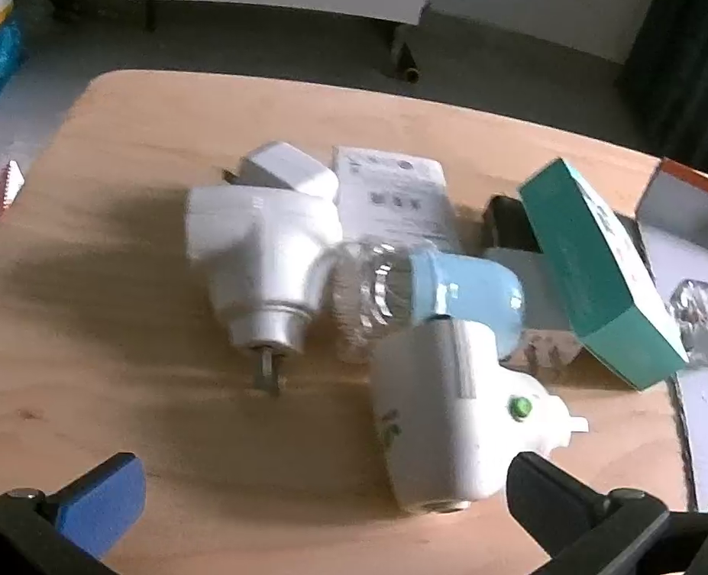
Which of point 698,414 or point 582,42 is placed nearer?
point 698,414

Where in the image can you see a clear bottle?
(453, 295)

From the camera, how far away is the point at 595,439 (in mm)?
225

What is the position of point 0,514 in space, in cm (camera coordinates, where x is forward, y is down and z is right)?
(7.8, 3.8, -6.0)

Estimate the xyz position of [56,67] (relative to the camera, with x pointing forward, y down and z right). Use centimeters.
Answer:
(108.2, -50.3, -65.1)

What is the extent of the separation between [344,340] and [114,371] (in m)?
0.09

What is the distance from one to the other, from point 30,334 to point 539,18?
1.63 m

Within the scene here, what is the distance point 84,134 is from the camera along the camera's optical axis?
30.7 centimetres

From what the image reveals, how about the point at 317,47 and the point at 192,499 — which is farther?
the point at 317,47

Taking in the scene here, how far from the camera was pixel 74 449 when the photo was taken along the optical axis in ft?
0.58

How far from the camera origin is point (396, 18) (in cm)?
105.0

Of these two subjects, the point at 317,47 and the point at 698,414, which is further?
the point at 317,47

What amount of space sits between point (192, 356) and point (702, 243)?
1.108ft

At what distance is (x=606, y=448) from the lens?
8.75 inches

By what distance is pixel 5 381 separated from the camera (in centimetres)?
19.0

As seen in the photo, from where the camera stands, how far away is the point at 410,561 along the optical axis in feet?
0.57

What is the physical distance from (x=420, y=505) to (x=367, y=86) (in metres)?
1.15

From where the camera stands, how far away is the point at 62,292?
22.5cm
